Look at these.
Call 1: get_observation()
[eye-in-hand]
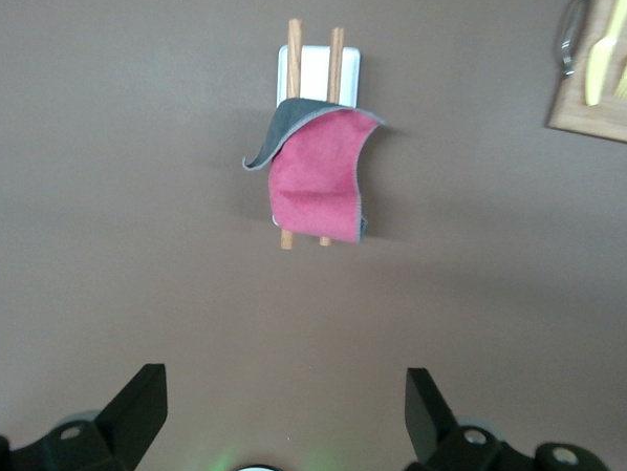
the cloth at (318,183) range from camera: 457 mm
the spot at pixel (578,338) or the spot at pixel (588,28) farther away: The spot at pixel (578,338)
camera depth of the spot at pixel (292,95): 425 mm
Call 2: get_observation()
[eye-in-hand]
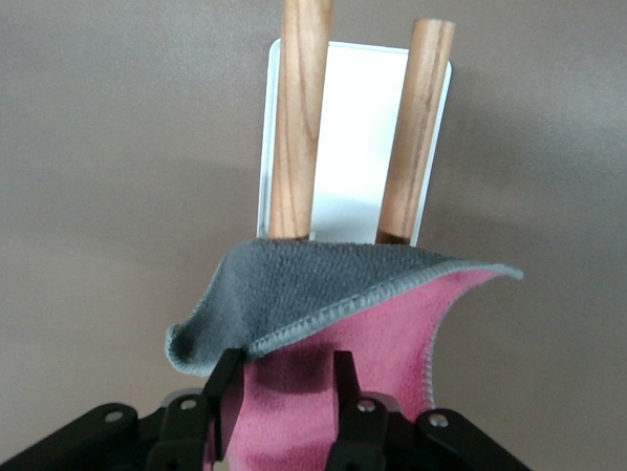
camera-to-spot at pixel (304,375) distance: 161 mm
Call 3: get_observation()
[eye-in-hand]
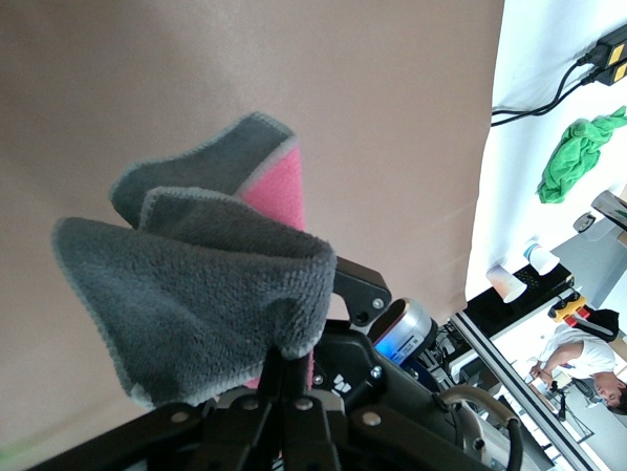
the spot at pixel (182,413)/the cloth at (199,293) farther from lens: The cloth at (199,293)
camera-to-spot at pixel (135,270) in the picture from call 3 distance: 151 mm
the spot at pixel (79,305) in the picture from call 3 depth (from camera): 532 mm
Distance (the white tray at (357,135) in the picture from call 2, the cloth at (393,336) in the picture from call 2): 134 mm
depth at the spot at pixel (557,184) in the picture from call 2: 257 mm
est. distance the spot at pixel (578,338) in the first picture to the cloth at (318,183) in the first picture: 462 mm
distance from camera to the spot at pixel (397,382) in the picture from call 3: 253 mm
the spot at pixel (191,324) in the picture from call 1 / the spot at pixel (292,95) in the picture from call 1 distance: 398 mm
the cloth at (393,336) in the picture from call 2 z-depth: 176 mm
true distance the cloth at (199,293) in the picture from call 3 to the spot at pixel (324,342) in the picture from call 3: 111 mm
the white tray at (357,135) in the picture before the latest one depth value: 256 mm
